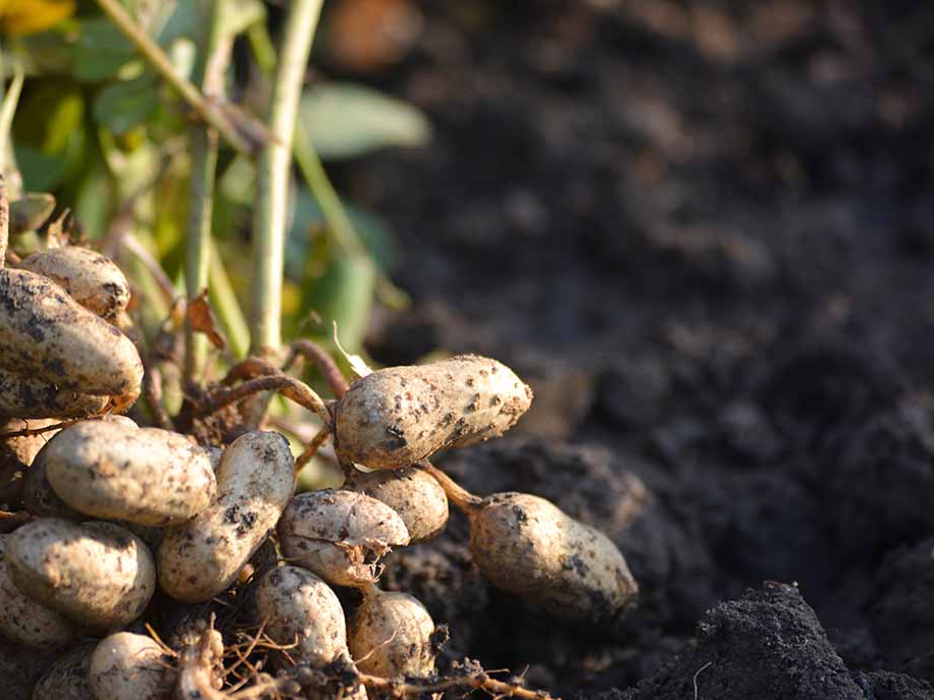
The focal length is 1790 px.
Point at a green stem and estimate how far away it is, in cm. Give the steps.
Position in the image: (311, 161)
Edges: (252, 27), (352, 257)
Apparent size = sqrt((352 - 252)**2 + (257 - 27)**2) = 251 px
Physical size ~ 7.0 cm
Depth = focal length * physical size / apparent size = 1790 * 7.0 / 251 = 49.9 cm
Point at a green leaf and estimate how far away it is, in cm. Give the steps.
Position in the image: (358, 120)
Edges: (300, 112), (428, 128)
Apparent size = sqrt((428 - 300)**2 + (128 - 112)**2) = 129 px
Physical size ~ 4.1 cm
Depth = focal length * physical size / apparent size = 1790 * 4.1 / 129 = 56.9 cm
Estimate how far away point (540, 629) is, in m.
0.38
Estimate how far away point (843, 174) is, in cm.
63.0
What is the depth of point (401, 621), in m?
0.34
